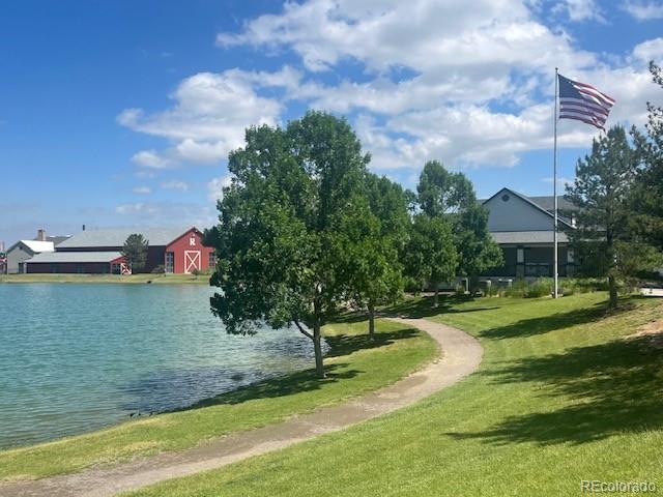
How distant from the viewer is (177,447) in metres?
14.1

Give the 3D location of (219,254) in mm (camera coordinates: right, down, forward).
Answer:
(-4203, 213, 23578)

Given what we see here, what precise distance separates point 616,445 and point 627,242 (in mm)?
19727

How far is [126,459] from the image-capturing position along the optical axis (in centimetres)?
1357

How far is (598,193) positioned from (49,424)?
78.9 feet

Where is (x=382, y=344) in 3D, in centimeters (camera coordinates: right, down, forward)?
(242, 452, 2975)

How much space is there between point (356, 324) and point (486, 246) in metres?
11.5

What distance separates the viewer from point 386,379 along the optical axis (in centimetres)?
2036

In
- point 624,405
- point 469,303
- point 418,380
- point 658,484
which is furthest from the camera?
point 469,303

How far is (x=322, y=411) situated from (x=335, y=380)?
4939 millimetres

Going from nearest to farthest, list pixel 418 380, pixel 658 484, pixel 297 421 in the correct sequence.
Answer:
1. pixel 658 484
2. pixel 297 421
3. pixel 418 380

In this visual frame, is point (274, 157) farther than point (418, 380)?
Yes

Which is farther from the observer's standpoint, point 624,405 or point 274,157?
point 274,157

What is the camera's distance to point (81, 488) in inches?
464

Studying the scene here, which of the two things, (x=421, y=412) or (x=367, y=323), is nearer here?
(x=421, y=412)

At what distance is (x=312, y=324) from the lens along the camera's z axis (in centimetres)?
2272

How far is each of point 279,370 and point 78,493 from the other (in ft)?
53.3

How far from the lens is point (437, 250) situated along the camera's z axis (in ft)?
125

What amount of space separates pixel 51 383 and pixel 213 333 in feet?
51.8

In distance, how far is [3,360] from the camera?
29.3m

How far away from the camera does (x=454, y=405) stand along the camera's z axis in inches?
578

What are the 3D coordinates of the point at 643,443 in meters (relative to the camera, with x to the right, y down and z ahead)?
(4.47, 2.79, 9.02)

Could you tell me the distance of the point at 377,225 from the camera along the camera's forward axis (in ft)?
76.2
